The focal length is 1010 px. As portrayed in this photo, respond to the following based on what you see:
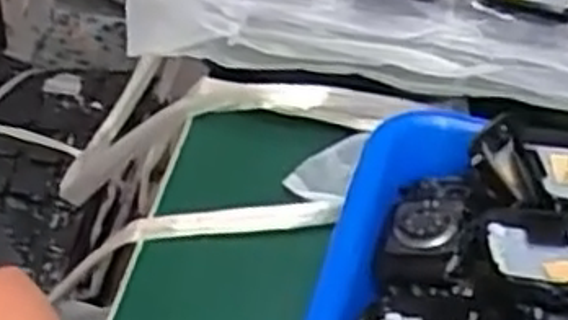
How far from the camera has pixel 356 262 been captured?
0.387 m

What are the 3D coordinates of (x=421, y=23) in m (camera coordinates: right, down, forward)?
(0.062, -0.061, 0.459)

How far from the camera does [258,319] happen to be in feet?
1.375

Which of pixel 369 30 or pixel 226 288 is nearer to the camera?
pixel 226 288

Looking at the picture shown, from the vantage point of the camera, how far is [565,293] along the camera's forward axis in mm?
352

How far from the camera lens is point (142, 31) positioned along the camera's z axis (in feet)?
1.543

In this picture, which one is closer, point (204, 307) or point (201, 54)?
point (204, 307)

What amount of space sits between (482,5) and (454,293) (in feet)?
0.489

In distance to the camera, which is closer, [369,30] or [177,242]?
[177,242]

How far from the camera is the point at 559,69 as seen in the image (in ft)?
1.487

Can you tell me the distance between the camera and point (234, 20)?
470 mm

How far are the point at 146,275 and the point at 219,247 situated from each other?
1.29 inches

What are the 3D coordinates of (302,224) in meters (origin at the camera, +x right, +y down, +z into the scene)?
(0.008, 0.026, 0.415)

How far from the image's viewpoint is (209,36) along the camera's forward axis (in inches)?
18.53

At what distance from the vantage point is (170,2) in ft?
1.529

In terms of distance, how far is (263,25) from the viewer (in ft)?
1.542

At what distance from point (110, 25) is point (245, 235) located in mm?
1351

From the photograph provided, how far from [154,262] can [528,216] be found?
0.491ft

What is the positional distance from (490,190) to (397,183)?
4.2cm

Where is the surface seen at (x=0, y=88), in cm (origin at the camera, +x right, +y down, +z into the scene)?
(-34.7, -8.7, 122.3)

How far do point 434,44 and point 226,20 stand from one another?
0.096 meters
